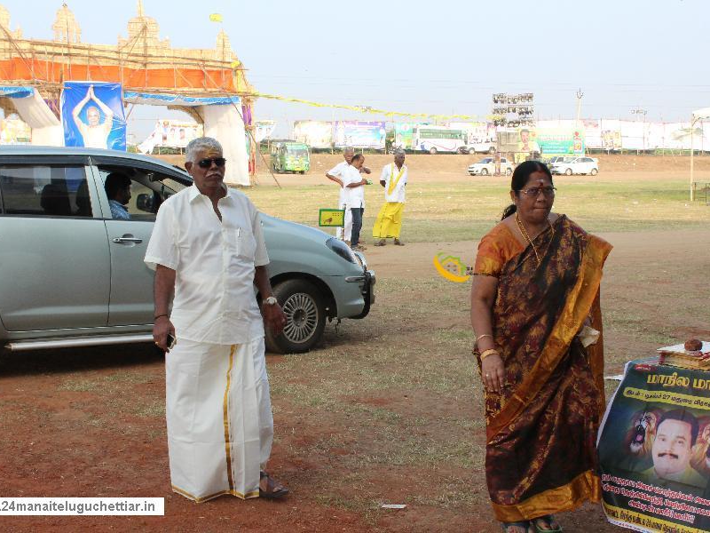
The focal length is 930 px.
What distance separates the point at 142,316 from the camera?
25.2ft

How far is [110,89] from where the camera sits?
1398 inches

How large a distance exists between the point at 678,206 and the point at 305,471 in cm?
2804

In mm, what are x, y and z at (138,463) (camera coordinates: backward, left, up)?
(-5441, 1264, -1150)

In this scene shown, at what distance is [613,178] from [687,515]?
56.8 metres

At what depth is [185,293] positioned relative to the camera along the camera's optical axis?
4.63m

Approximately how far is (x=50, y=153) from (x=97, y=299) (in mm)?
1253

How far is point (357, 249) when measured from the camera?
17.6 m

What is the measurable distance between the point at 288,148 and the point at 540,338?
62532 millimetres

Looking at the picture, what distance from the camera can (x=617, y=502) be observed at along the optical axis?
165 inches

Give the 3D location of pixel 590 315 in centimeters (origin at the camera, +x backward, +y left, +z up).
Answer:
(-421, -106, -22)

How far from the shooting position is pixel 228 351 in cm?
462

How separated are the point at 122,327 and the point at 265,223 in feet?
5.28

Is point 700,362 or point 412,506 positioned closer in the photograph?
point 700,362

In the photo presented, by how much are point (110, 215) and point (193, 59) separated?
32.2 meters

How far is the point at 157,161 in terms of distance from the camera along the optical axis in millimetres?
8093

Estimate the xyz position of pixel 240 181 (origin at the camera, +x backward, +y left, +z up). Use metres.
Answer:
(-41.05, 5.07, 3.74)

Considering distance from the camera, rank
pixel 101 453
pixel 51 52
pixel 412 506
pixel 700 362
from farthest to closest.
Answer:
pixel 51 52
pixel 101 453
pixel 412 506
pixel 700 362

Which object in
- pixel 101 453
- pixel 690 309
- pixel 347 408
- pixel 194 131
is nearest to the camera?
pixel 101 453

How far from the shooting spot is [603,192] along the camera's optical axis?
132 feet

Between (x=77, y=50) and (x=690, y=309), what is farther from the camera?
(x=77, y=50)

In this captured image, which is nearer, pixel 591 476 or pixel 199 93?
pixel 591 476

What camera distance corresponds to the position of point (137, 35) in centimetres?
3782
